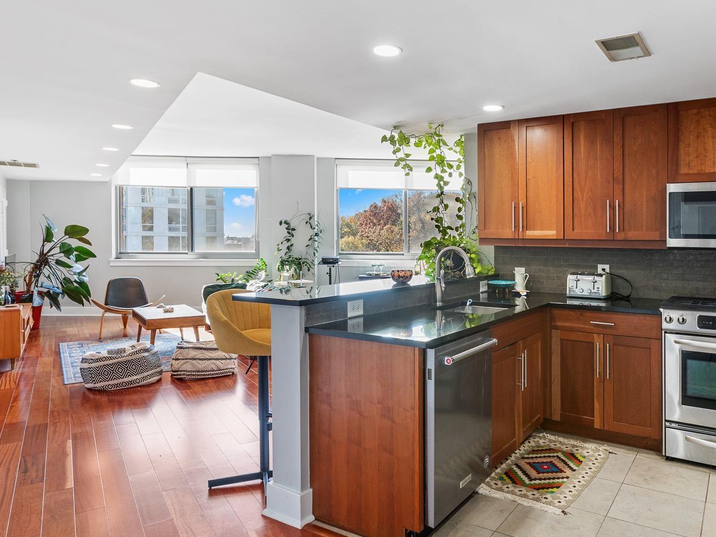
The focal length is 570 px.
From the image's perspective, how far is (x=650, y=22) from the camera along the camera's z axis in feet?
7.48

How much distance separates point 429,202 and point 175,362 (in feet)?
14.2

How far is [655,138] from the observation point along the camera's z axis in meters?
3.51

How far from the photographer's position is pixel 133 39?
2827 millimetres

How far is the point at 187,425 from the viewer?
416 centimetres

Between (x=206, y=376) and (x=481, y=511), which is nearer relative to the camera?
(x=481, y=511)

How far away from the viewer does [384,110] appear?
12.8ft

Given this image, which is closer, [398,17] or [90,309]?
[398,17]

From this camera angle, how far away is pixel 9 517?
2.83 metres

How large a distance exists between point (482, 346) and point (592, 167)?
182 cm

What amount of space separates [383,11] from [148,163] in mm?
7663

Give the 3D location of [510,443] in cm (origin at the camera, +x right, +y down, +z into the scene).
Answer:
(89, 102, 319)

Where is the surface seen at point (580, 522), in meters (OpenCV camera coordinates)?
(1.04, 1.19, 2.49)

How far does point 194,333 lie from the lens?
8.00 m

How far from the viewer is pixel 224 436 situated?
3891mm

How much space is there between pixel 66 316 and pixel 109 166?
317cm

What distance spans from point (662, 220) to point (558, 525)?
209cm

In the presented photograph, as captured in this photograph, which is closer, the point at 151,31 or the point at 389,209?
the point at 151,31

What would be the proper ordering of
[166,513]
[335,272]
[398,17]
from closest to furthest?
[398,17]
[166,513]
[335,272]

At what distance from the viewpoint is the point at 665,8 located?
214 centimetres

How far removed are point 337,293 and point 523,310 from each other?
115 cm

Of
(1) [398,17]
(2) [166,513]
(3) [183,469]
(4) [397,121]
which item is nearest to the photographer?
(1) [398,17]

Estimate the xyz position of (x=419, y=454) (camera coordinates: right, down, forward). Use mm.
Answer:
(259, 780, 2318)
